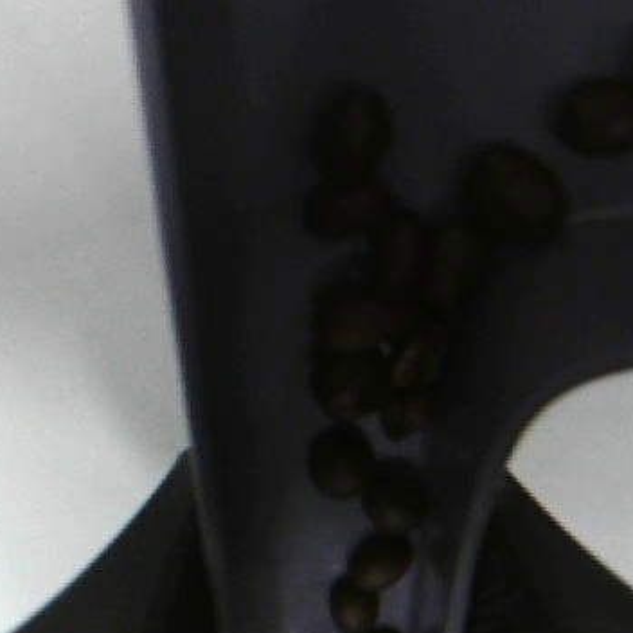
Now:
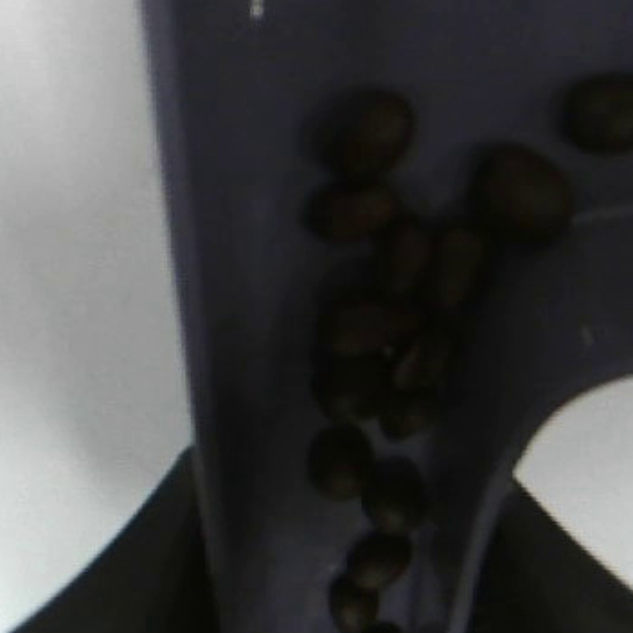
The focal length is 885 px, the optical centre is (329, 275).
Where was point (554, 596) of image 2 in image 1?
on the gripper
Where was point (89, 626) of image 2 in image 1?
on the gripper
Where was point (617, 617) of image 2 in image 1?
on the gripper
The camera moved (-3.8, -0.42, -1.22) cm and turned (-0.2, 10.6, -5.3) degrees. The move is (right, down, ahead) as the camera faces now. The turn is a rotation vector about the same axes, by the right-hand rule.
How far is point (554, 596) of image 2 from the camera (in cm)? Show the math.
Match in image 1: it moves with the camera, so can't triangulate
Estimated depth ~ 8.1 cm
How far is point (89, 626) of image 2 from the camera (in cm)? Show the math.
Match in image 1: it moves with the camera, so can't triangulate
Estimated depth ~ 7.6 cm
